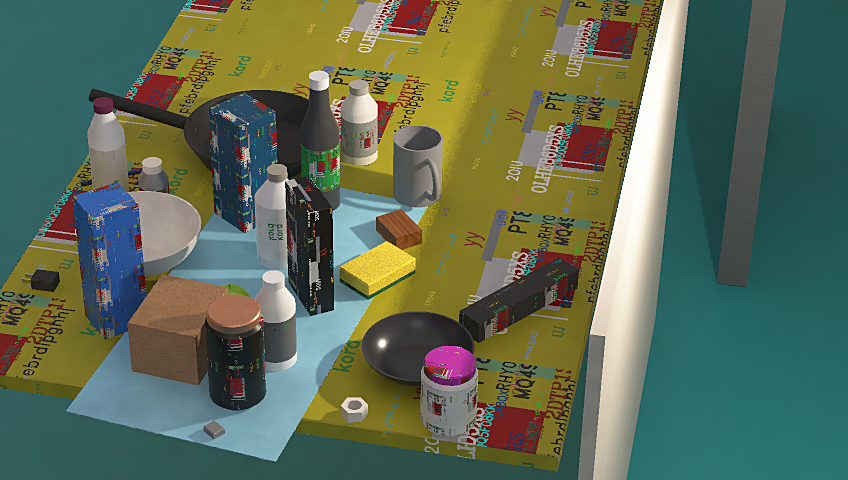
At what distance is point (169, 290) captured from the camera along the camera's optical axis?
2702 mm

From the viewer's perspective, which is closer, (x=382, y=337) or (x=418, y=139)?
(x=382, y=337)

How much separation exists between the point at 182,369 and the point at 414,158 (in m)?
0.545

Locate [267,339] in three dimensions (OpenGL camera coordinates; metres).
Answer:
(-0.216, -0.138, -2.665)

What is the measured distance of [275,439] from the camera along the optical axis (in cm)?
257.9

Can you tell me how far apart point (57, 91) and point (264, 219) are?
2110 millimetres

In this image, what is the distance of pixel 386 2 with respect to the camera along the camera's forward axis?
3585 mm

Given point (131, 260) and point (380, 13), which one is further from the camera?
point (380, 13)

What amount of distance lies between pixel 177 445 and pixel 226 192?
0.929 meters

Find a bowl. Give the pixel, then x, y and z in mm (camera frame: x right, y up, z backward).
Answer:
(409, 343), at (-21, -147, -2744)

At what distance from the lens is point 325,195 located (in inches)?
118.00

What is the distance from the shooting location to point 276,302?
2637 millimetres

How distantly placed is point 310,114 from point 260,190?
0.161 metres

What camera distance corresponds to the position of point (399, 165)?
300.2 centimetres

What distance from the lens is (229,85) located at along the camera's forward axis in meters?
3.332

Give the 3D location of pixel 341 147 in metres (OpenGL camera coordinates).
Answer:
(-0.134, 0.151, -3.137)

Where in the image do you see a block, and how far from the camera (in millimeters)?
(214,429), 2577 millimeters

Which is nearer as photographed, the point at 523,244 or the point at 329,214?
the point at 329,214

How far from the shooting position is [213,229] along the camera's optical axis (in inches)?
117.13
